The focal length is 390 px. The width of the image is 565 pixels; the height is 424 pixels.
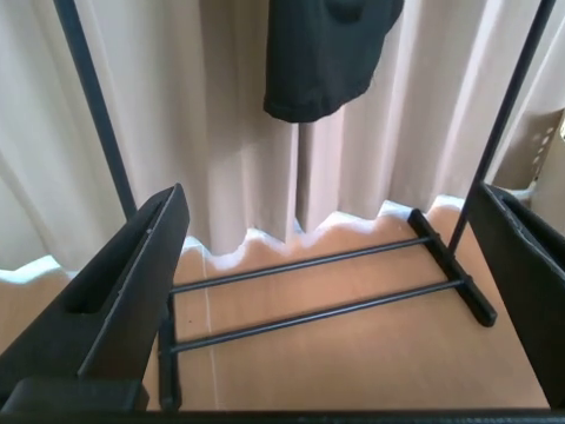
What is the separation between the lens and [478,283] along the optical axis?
100.1cm

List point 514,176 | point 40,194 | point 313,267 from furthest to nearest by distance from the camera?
1. point 514,176
2. point 313,267
3. point 40,194

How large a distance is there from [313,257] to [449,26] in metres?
0.657

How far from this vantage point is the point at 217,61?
2.547 feet

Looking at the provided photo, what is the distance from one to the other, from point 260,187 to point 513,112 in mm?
709

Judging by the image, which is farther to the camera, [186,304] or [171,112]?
[186,304]

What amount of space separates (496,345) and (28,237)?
116.7 centimetres

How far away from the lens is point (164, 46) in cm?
74.5

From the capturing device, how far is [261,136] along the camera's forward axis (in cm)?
92.5

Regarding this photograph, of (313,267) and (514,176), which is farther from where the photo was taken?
(514,176)

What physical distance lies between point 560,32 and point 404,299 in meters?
0.786

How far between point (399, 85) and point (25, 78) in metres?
0.779

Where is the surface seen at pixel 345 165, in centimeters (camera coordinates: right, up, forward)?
(17.2, 12.8, 105.4)

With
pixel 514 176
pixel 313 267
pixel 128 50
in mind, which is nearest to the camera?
pixel 128 50

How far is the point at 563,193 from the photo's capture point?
1.033m

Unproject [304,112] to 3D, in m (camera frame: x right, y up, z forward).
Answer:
(0.025, 0.116, 0.450)

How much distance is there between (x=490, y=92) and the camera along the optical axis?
3.277ft

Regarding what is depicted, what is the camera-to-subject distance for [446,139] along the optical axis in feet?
3.267

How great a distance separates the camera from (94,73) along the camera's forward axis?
0.548m

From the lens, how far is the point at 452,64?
2.887ft

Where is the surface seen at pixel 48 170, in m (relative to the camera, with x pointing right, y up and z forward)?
(-0.512, 0.092, 0.867)

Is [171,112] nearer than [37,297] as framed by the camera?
Yes

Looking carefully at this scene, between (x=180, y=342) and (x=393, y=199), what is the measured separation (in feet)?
2.436
